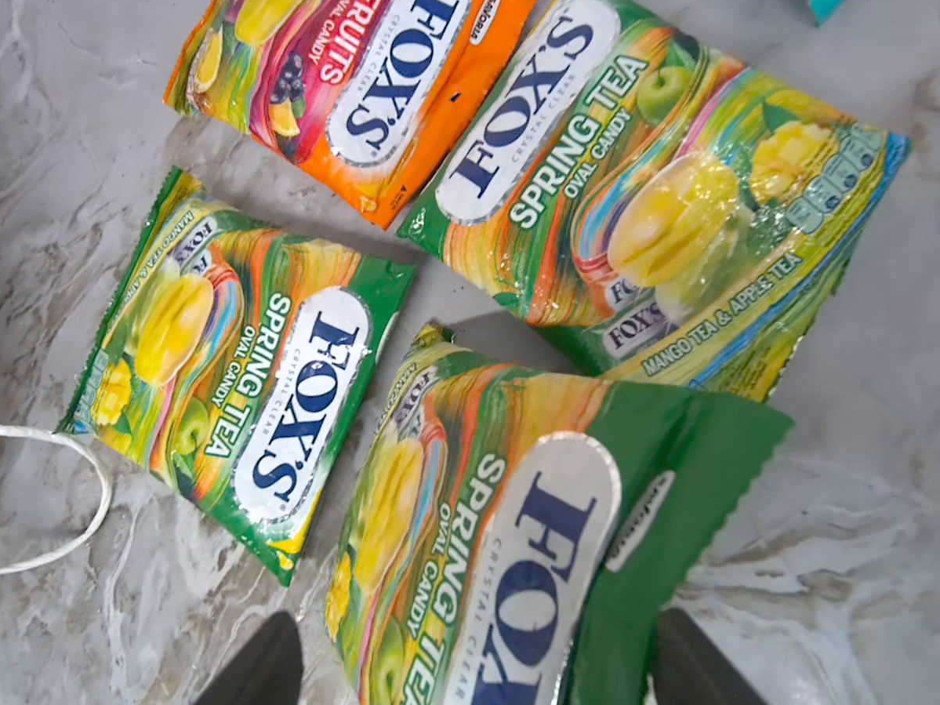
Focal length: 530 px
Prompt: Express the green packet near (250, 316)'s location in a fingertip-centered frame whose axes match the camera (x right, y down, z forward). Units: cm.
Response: -10.0, -5.9, 14.1

